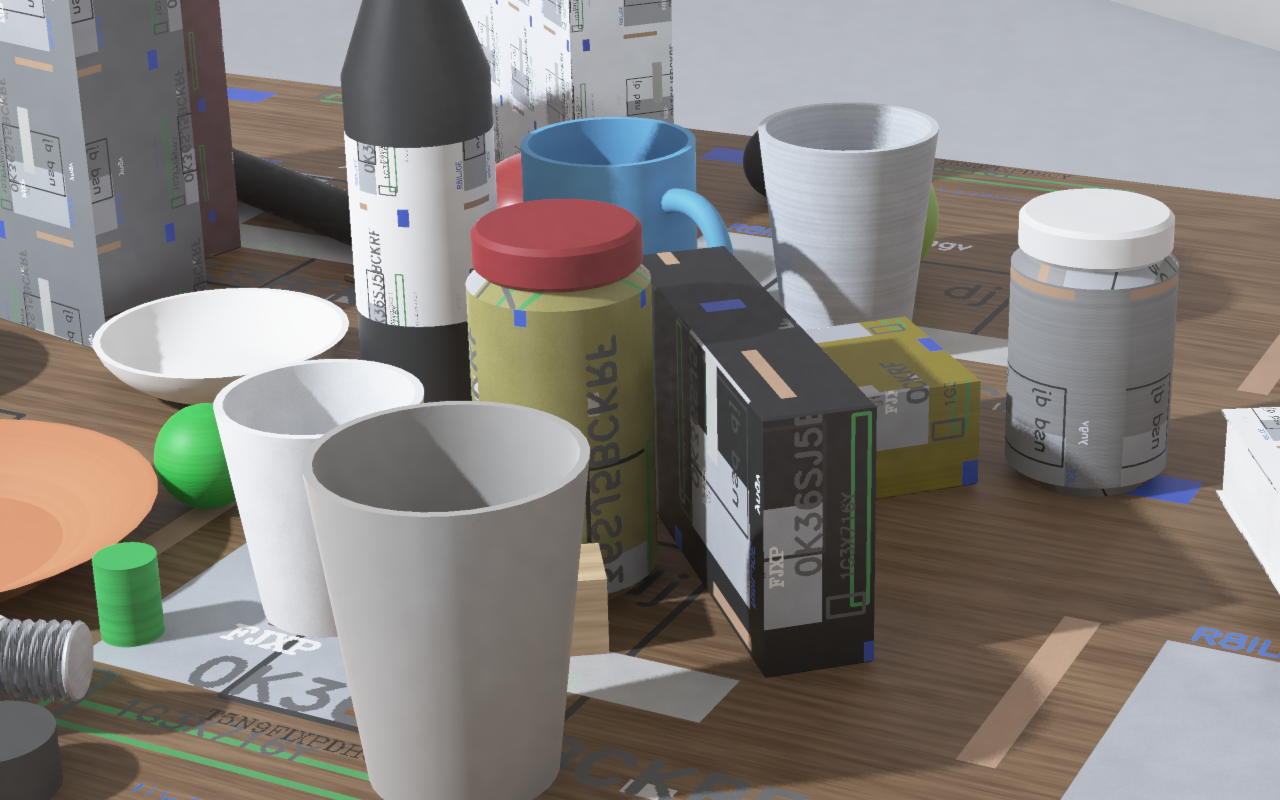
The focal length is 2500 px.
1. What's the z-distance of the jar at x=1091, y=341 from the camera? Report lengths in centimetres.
Somewhere near 91.0 centimetres.
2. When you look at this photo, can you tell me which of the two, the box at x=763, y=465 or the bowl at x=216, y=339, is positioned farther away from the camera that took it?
The bowl is deeper.
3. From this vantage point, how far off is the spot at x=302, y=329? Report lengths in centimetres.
109.1 centimetres or so.
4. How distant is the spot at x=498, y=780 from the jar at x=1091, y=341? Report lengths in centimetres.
30.0 centimetres or so.
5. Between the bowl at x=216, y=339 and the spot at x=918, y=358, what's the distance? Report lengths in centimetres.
Approximately 32.5 centimetres.
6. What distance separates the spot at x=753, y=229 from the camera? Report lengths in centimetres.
124.1 centimetres from the camera.
